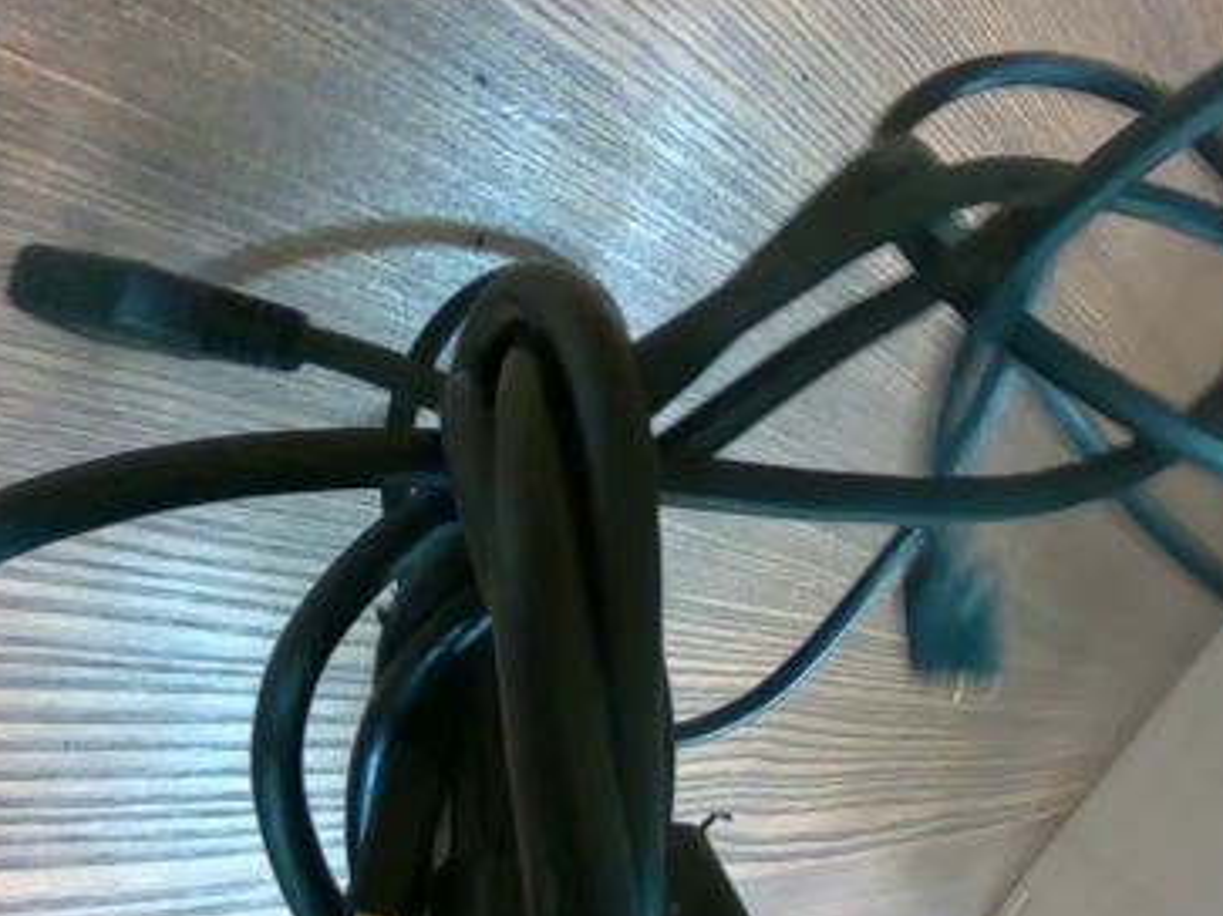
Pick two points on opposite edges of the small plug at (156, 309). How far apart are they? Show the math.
Real span ≈ 5.2 cm
Endpoints: (10, 278), (300, 341)
Span in the image = √((300 − 10)² + (341 − 278)²) = 297 px
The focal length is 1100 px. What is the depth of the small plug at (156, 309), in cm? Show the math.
Depth = focal length × real span ÷ span in the image = 1100 × 5.2 ÷ 297 = 19.3 cm
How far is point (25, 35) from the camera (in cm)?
16.3
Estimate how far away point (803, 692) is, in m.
0.45
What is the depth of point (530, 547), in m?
0.07
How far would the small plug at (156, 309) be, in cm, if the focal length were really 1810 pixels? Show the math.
Depth = focal length × real span ÷ span in the image = 1810 × 5.2 ÷ 297 = 31.7 cm
